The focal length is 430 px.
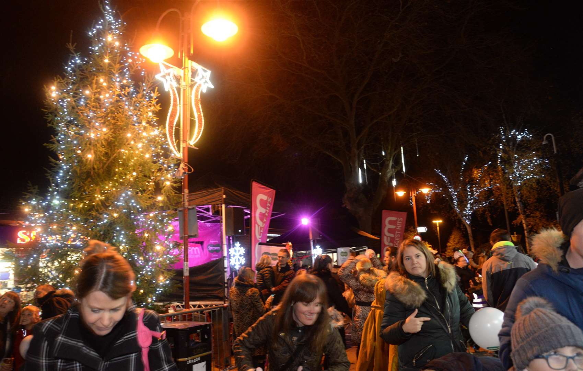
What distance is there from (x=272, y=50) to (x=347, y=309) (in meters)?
13.8

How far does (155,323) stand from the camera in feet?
7.87

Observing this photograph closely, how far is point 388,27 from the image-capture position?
1700 centimetres

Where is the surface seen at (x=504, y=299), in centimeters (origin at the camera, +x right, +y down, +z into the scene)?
(269, 144, 540)

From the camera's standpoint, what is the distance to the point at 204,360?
20.3 ft

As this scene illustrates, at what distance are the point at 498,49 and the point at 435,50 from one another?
262 centimetres

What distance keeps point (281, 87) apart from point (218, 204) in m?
9.83

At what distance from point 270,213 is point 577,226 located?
930 cm

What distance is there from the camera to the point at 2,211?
58.9ft

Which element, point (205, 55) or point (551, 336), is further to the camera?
point (205, 55)

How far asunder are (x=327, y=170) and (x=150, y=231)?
1981 centimetres

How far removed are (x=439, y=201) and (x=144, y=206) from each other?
37.3 metres

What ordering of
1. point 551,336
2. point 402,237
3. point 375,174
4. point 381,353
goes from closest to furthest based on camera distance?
point 551,336
point 381,353
point 402,237
point 375,174

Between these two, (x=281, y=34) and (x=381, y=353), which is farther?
(x=281, y=34)

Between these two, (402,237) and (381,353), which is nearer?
(381,353)

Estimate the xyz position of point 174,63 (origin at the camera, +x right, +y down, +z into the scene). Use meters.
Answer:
(-2.61, -2.72, 9.49)

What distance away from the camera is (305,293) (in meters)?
3.23

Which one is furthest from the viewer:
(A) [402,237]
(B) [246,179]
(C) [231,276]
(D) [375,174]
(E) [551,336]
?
(D) [375,174]

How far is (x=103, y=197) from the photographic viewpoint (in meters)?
8.47

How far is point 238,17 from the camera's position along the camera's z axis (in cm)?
1728

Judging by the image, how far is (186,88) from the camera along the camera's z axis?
807 cm

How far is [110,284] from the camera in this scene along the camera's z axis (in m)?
2.23

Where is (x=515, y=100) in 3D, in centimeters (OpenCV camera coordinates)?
(1011, -384, 1931)
